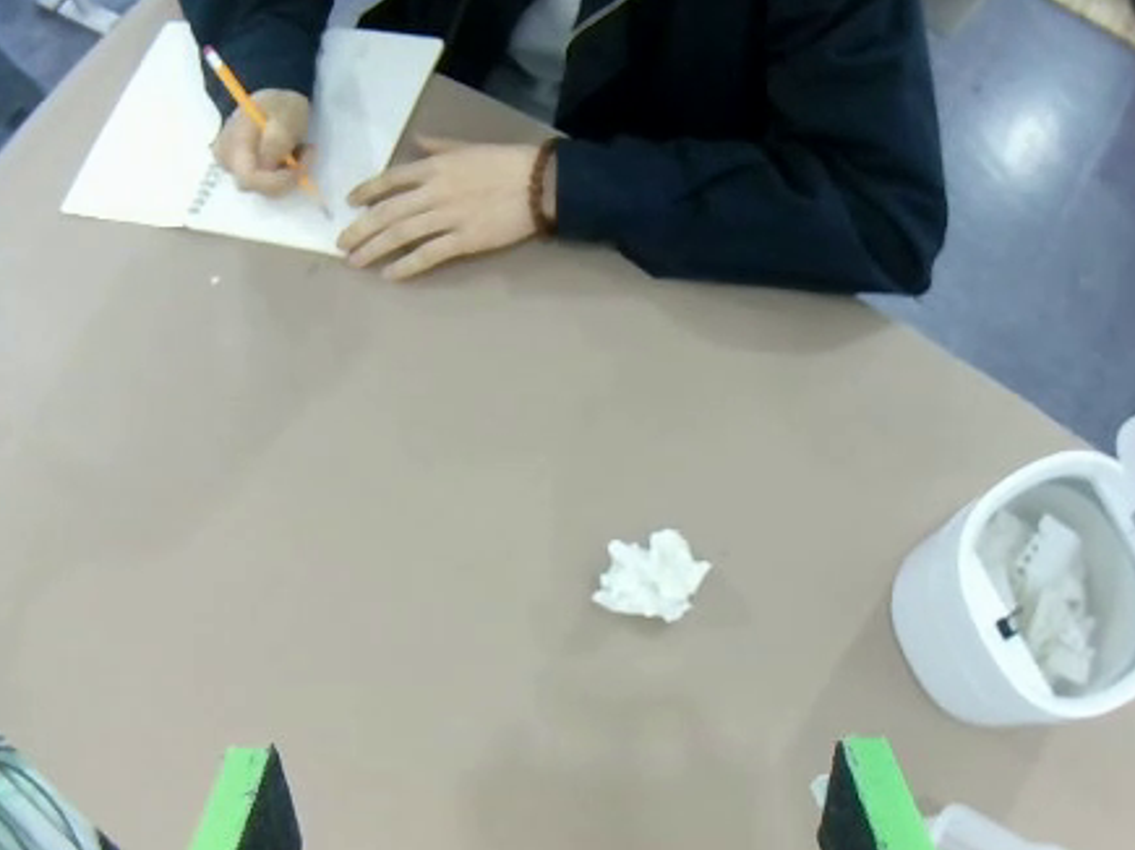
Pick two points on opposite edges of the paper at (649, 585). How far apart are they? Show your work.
True size ≈ 5.6 cm
Opposite edges: (640, 617), (667, 530)
Apparent size = sqrt((667 - 640)^2 + (617 - 530)^2) = 91 px
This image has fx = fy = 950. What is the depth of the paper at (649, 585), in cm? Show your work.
Depth = focal length * true size / apparent size = 950 * 5.6 / 91 = 58.5 cm
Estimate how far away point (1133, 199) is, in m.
1.687
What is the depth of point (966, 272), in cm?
163.5
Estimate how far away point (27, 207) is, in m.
0.653
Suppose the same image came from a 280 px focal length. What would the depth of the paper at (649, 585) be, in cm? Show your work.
Depth = focal length * true size / apparent size = 280 * 5.6 / 91 = 17.2 cm
